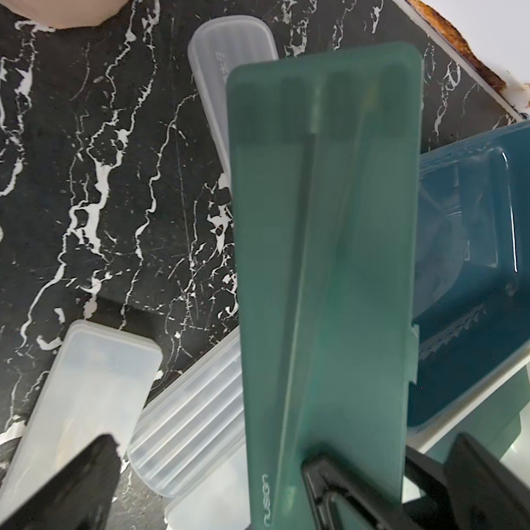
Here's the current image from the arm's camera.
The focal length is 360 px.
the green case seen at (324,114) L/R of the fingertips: right
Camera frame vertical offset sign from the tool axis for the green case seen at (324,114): up
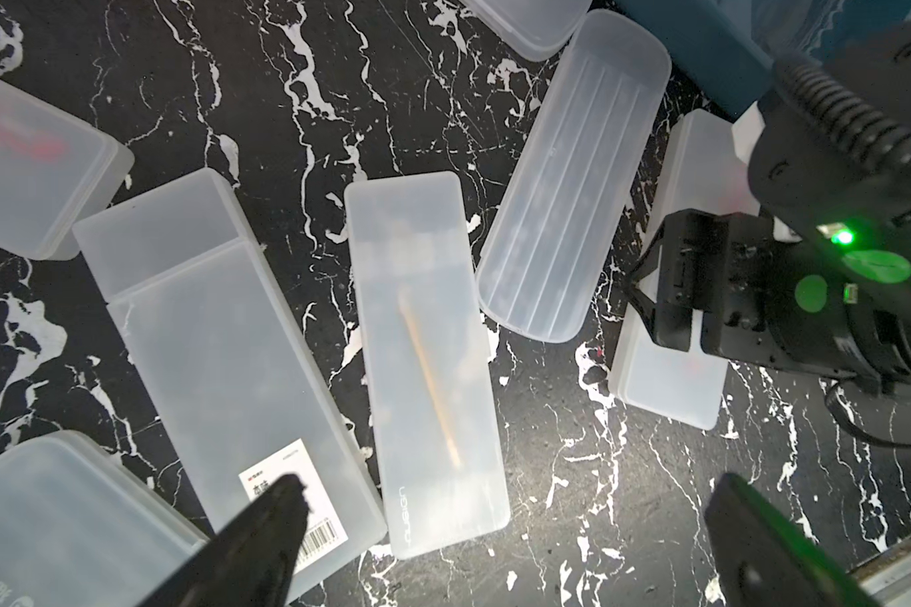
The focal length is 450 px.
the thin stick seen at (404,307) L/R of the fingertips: left
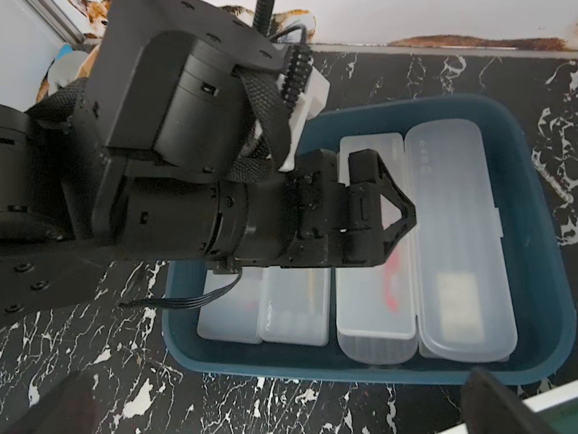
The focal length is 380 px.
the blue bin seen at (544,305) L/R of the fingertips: right
